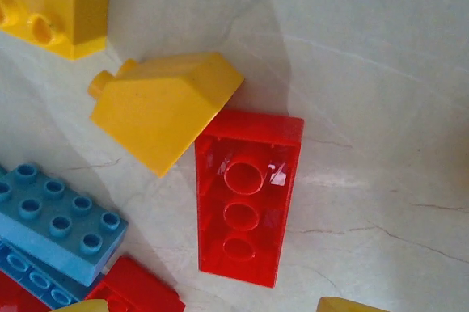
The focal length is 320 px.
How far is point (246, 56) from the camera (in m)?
0.102
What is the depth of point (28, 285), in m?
0.192
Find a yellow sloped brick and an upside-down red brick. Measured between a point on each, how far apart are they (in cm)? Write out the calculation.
Yellow sloped brick: pixel (166, 102), depth ≈ 8.5 cm
Upside-down red brick: pixel (248, 198), depth ≈ 10.9 cm
Difference across the image ≈ 3.6 cm
Depth difference = 10.9 − 8.5 = 2.4 cm
Distance = √(difference across the image² + depth difference²) = √(3.6² + 2.4²) = 4.3 cm
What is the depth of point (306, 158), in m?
0.115
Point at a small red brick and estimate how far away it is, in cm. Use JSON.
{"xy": [136, 301], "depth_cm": 16.9}
